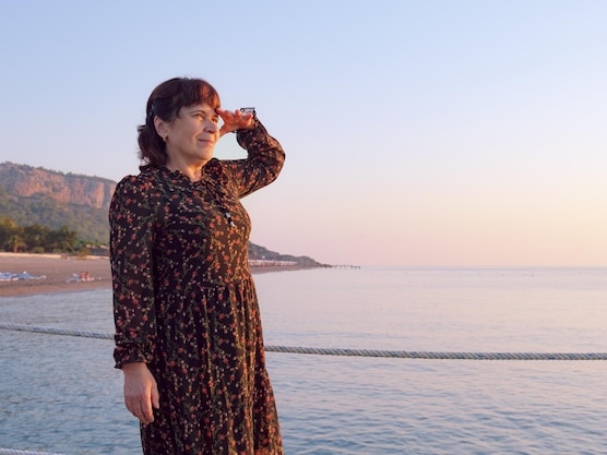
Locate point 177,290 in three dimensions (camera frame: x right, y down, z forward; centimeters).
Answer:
(-33, 17, 176)

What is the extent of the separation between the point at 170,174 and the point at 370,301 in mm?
31652

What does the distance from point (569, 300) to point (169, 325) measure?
36.3 meters

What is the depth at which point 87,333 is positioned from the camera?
2.44m

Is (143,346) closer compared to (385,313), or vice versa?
(143,346)

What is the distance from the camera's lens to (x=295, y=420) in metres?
8.02

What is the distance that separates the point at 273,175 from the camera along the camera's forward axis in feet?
7.65

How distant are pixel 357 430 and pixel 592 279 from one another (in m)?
77.8

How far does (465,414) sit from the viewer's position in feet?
28.6

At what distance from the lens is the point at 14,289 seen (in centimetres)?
2782

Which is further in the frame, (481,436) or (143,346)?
(481,436)

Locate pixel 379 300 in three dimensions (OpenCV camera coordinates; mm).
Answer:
(3861, 3723, 34044)

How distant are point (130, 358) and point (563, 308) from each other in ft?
99.2

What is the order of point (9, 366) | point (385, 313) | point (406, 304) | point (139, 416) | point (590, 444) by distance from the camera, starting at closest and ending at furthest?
point (139, 416) → point (590, 444) → point (9, 366) → point (385, 313) → point (406, 304)

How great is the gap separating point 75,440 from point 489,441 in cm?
450

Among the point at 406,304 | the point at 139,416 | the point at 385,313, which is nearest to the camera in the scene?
the point at 139,416

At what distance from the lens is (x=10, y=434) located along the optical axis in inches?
278

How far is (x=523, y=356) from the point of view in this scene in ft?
7.57

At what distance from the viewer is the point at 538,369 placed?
12619mm

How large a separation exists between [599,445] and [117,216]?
731 centimetres

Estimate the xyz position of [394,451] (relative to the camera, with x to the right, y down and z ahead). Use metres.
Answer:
(0.95, 2.35, 7.01)

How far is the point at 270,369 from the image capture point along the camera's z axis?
455 inches

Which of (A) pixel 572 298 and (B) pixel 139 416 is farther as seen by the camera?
(A) pixel 572 298
